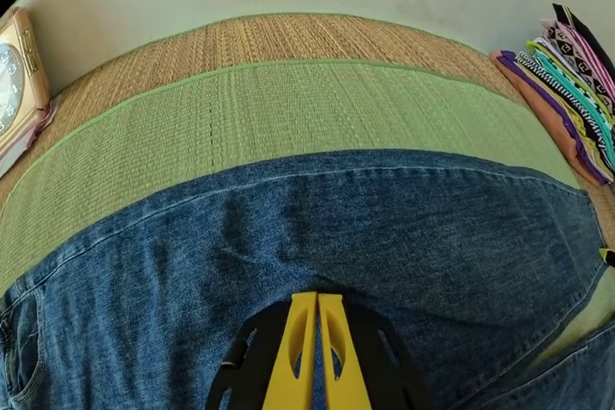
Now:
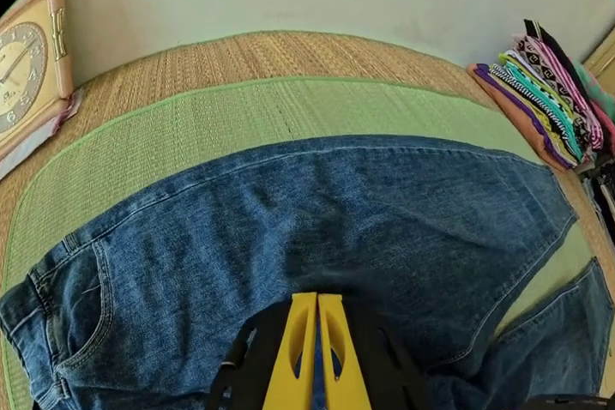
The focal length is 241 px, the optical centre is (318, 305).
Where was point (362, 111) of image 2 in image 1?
[320, 102]
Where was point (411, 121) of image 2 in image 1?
[390, 112]
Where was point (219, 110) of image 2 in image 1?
[152, 120]
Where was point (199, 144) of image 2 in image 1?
[122, 166]
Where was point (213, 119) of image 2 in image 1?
[143, 133]
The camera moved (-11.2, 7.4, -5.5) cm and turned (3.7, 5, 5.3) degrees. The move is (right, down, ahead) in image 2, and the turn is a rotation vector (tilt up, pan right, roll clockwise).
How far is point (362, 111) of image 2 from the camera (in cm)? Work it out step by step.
Match in image 1: (320, 102)
Lens distortion: too large to triangulate
Depth ≈ 30.9 cm
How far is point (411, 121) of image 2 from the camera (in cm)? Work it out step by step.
Match in image 1: (390, 112)
Lens distortion: too large to triangulate
Depth ≈ 32.9 cm
